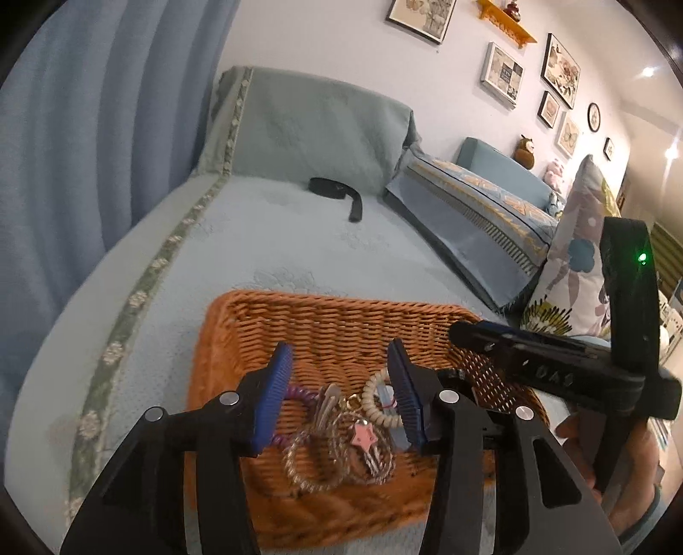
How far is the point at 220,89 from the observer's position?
2.439 ft

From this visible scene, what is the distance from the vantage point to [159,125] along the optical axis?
0.45m

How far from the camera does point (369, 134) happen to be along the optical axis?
3.011 ft

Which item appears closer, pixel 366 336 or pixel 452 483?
pixel 452 483

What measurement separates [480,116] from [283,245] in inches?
53.81

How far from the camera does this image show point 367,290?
39.2cm

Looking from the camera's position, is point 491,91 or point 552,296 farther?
point 491,91

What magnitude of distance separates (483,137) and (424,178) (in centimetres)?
75.5

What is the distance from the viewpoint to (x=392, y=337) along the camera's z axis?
264 millimetres

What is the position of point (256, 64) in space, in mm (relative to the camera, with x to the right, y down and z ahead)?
(-354, -912, 773)

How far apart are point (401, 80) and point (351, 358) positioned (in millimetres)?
1248

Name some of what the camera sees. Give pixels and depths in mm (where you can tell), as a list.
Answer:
- cream coil tie (378, 406)
- black belt (337, 192): 870 mm
- headboard cushion (320, 128): 864 mm
- clear coil tie (312, 470)
- orange wicker basket (342, 316): 244 mm
- purple coil hair tie (295, 395)

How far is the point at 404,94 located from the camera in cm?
97.6

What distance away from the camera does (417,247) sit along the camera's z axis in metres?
0.64

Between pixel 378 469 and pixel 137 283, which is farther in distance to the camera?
pixel 137 283

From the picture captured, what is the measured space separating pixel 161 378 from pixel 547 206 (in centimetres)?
204.5

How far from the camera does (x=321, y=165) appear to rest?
91.6 centimetres

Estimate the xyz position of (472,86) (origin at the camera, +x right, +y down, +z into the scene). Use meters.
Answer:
(0.700, -1.041, 0.974)
